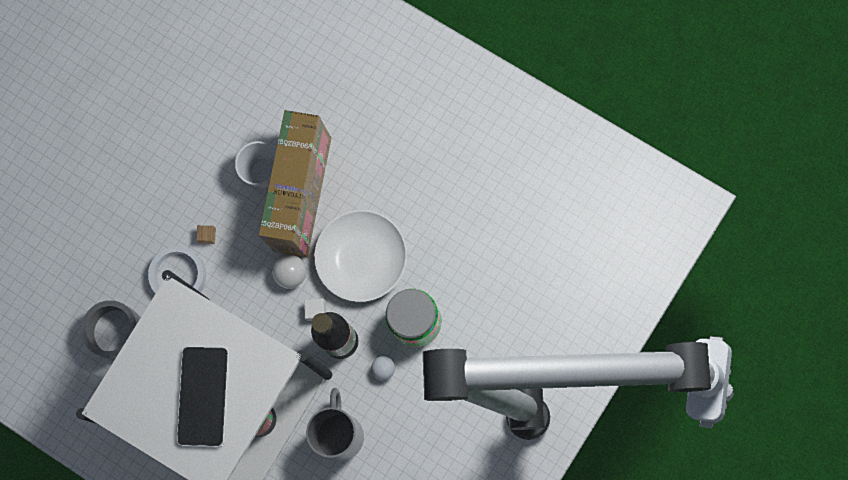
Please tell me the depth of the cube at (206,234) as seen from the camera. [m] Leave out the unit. 2.86
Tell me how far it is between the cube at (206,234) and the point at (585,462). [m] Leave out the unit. 1.13
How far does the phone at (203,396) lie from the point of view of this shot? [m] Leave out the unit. 2.55
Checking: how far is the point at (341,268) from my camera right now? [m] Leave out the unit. 2.85
